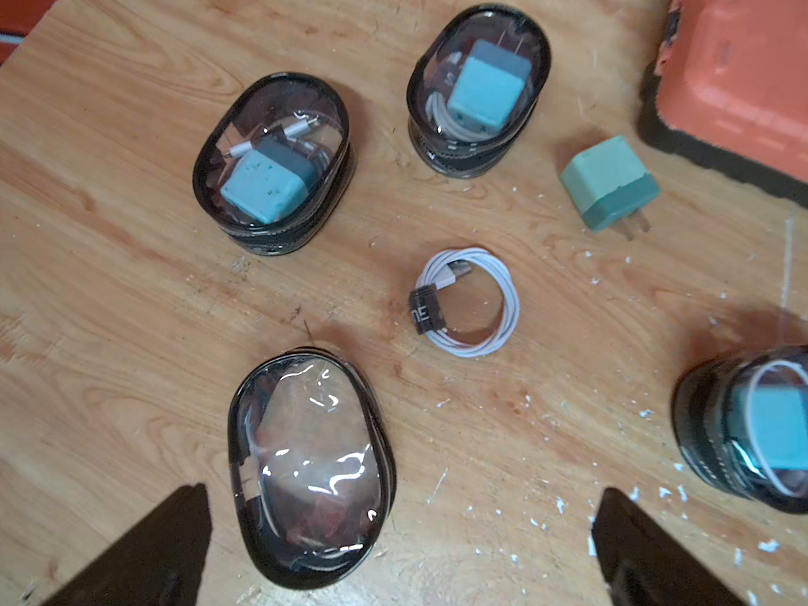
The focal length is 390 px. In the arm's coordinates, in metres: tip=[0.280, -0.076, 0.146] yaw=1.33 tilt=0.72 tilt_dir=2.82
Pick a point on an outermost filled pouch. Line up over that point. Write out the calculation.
Outermost filled pouch: at (788, 428)
Where the gripper would land: (390, 443)
Gap right in the picture ≈ 0.211 m
Gap up in the picture ≈ 0.008 m
Picture right, in the arm's axes = (cos(yaw), sin(yaw)) = (cos(1.33), sin(1.33)) = (0.238, 0.971)
Picture up, in the arm's axes = (-sin(yaw), cos(yaw)) = (-0.971, 0.238)
Move = gap right * picture right + gap up * picture up = 0.211 * (0.238, 0.971) + 0.008 * (-0.971, 0.238) = (0.042, 0.207) m
Goal = tip + move = (0.280, -0.076) + (0.042, 0.207) = (0.322, 0.131) m
Length of the move = sqrt(0.042^2 + 0.207^2) = 0.211 m
Lined up already (within 0.02 m)? 0.211 >= 0.02, so no
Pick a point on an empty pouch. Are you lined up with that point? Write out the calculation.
Empty pouch: at (312, 464)
Where the gripper would land: (390, 443)
Gap right in the picture ≈ -0.045 m
Gap up in the picture ≈ -0.010 m
Picture right, in the arm's axes = (cos(yaw), sin(yaw)) = (cos(1.33), sin(1.33)) = (0.238, 0.971)
Picture up, in the arm's axes = (-sin(yaw), cos(yaw)) = (-0.971, 0.238)
Move = gap right * picture right + gap up * picture up = -0.045 * (0.238, 0.971) + (-0.010) * (-0.971, 0.238) = (-0.001, -0.046) m
Goal = tip + move = (0.280, -0.076) + (-0.001, -0.046) = (0.279, -0.122) m
Length of the move = sqrt((-0.001)^2 + (-0.046)^2) = 0.046 m
Lined up (within 0.02 m)? 0.046 >= 0.02, so no
